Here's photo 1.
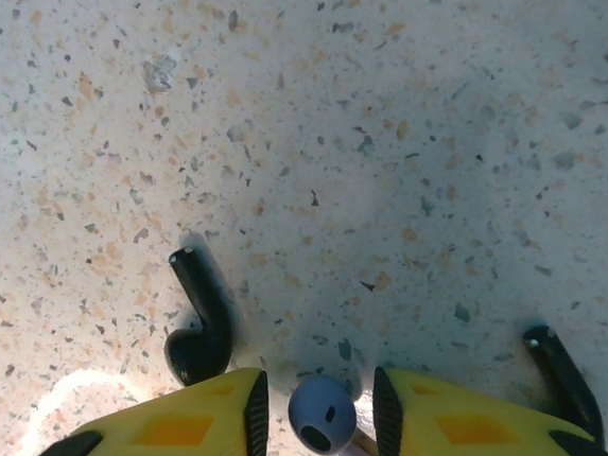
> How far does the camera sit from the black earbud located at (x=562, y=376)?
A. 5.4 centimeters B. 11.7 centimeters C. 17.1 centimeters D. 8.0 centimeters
D
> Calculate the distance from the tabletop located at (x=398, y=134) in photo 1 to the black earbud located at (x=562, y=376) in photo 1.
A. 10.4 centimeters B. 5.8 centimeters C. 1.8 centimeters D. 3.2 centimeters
B
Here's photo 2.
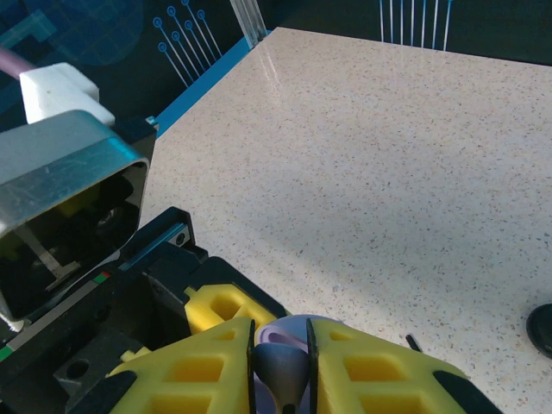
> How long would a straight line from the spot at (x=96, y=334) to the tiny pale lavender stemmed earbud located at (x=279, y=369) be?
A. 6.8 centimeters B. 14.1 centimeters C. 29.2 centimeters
A
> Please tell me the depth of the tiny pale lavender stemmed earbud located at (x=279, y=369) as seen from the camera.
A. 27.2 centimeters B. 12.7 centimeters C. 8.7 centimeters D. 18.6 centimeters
C
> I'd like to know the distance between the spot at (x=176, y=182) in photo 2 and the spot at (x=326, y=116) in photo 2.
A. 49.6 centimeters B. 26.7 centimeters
B
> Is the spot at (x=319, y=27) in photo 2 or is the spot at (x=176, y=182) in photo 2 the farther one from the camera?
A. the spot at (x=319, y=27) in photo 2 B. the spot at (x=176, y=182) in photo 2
A
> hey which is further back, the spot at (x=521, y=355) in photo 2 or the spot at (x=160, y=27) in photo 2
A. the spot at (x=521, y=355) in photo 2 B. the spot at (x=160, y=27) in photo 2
B
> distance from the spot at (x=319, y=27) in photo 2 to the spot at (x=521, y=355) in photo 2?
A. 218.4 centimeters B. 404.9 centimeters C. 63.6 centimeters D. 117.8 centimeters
C
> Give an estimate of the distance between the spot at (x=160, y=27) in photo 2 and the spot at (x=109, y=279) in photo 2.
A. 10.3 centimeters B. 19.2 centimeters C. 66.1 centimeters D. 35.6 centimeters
C
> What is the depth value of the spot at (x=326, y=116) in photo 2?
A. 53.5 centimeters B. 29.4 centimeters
A
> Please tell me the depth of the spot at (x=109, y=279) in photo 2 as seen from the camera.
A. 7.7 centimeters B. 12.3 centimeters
B
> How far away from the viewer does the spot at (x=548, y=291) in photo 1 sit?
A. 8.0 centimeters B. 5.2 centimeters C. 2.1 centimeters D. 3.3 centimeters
A
